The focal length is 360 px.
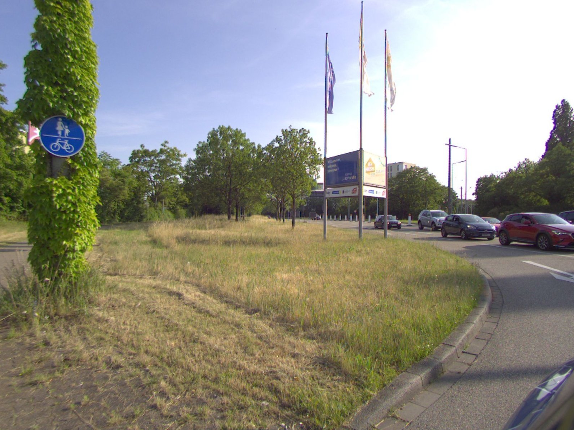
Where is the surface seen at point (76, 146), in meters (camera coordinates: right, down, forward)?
(-3.18, -1.00, 5.14)

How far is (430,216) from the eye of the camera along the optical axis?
33073 mm

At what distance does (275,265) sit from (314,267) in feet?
3.14

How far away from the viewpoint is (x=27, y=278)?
5.05 meters

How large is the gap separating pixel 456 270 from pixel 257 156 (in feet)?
94.2

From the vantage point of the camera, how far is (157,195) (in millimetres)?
55748

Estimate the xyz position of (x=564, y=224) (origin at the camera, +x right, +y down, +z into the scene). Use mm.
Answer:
(10950, 370, 15003)

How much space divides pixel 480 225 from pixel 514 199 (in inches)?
2398

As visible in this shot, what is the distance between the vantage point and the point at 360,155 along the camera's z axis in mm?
16982

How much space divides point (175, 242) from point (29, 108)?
9.01 meters

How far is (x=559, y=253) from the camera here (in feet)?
44.4

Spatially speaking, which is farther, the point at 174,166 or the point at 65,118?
the point at 174,166

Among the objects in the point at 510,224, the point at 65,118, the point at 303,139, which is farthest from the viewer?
the point at 303,139

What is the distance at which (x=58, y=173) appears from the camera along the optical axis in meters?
31.2

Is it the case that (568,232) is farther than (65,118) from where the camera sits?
Yes

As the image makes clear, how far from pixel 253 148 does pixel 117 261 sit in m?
28.2

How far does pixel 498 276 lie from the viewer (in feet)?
29.8

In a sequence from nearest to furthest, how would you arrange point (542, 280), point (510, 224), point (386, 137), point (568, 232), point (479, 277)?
point (479, 277)
point (542, 280)
point (568, 232)
point (510, 224)
point (386, 137)

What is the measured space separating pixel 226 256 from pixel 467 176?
38607 millimetres

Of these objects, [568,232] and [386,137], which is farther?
[386,137]

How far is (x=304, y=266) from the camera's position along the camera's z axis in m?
8.68

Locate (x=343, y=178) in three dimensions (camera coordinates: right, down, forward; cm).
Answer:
(283, -180, 1831)

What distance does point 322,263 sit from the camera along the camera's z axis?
30.8 ft
